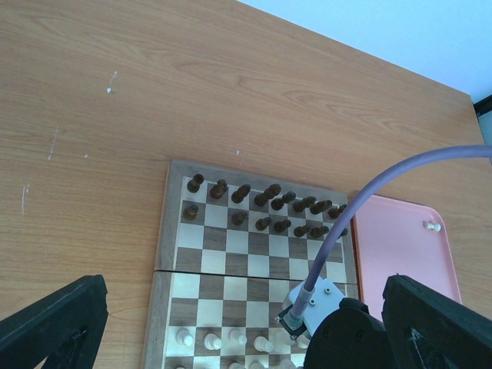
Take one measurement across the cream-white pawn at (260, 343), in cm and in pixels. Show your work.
Physical size ≈ 2.3 cm
Opposite edges: (254, 340), (272, 349)
Size in the image = √((272 - 254)² + (349 - 340)²) = 20 px
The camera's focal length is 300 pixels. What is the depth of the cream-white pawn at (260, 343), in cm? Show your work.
Distance from the camera = focal length × physical size / size in the image = 300 × 2.3 / 20 = 34.5 cm
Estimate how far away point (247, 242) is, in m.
0.40
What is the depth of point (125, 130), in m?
0.41
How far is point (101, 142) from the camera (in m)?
0.39
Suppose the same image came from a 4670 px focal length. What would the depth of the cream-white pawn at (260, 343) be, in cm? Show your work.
Distance from the camera = focal length × physical size / size in the image = 4670 × 2.3 / 20 = 537.0 cm
